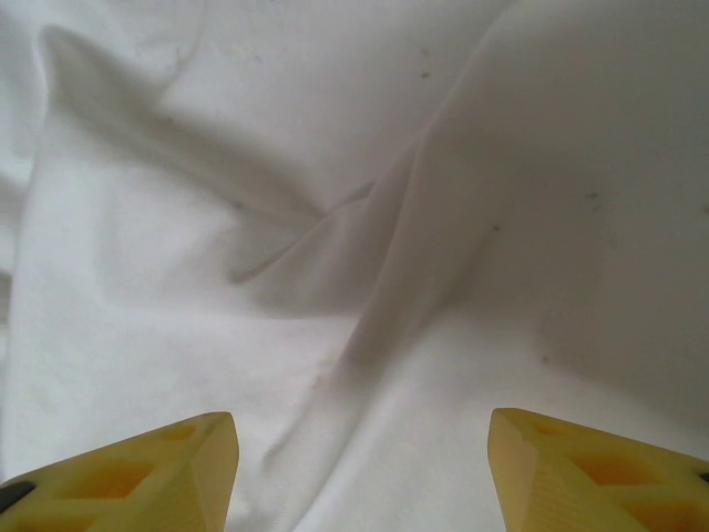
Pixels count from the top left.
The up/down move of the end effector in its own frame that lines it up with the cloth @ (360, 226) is 3cm up.
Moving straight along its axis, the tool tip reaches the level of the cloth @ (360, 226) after 5cm.
